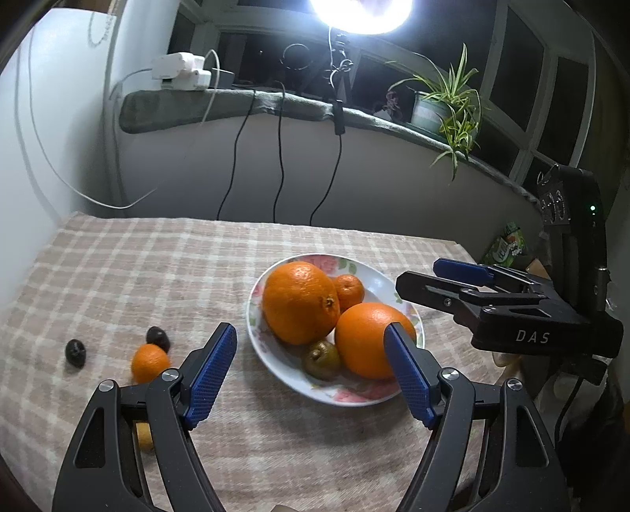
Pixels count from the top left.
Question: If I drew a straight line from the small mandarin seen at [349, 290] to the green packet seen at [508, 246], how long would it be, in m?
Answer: 0.769 m.

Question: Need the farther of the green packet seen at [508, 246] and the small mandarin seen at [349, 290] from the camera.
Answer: The green packet.

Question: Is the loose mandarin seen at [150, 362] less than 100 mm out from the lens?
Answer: No.

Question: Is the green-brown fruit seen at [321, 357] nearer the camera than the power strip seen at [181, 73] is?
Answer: Yes.

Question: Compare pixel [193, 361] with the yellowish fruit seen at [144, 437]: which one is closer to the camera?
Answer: Pixel [193, 361].

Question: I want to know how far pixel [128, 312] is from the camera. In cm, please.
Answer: 19.5 cm.

